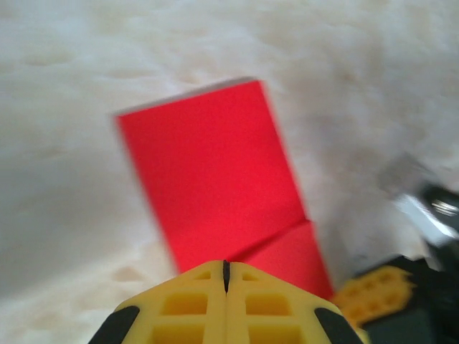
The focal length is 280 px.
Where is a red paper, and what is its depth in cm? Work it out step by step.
Location: (206, 150)
Endpoints: (187, 98), (240, 253)
Size in pixels = √((240 - 187)² + (253 - 98)²) = 164 px
Physical size ≈ 9.9 cm
Distance = focal length × physical size / size in pixels = 280 × 9.9 / 164 = 16.9 cm
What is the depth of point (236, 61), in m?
0.19
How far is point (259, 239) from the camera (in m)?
0.18
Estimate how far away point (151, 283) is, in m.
0.15
